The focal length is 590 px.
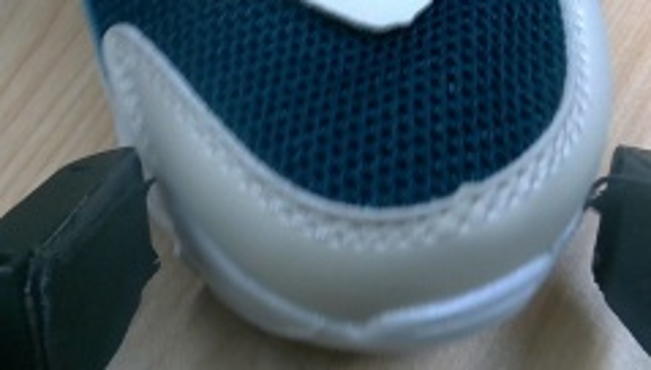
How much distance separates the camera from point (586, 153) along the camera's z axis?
86 mm

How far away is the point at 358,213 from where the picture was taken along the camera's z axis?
79 mm

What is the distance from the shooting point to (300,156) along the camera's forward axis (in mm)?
83

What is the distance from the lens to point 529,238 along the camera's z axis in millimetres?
82

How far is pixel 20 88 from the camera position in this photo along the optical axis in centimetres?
13.2

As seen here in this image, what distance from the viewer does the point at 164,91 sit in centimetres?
9.0

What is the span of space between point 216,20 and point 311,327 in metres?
0.05

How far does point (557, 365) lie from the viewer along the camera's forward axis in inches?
4.09

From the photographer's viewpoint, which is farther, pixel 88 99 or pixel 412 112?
pixel 88 99

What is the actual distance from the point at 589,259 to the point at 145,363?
8.4 centimetres

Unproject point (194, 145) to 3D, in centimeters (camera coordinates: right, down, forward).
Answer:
(-1.9, -0.6, 8.6)

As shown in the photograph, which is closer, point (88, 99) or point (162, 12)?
point (162, 12)

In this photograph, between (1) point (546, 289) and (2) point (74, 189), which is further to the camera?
(1) point (546, 289)

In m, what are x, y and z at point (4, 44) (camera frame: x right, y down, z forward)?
(-0.075, -0.033, 0.137)

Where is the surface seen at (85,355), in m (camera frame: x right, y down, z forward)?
(-0.030, 0.021, 0.074)

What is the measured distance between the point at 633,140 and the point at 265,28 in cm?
7.9

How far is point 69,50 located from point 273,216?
83mm

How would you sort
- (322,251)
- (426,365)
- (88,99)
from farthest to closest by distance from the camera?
(88,99) > (426,365) > (322,251)

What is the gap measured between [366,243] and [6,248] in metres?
0.04

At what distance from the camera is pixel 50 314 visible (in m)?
0.07

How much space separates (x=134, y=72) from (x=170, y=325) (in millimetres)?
47

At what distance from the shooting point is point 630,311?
0.282 feet

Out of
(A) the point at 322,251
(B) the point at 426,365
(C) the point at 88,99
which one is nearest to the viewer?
(A) the point at 322,251
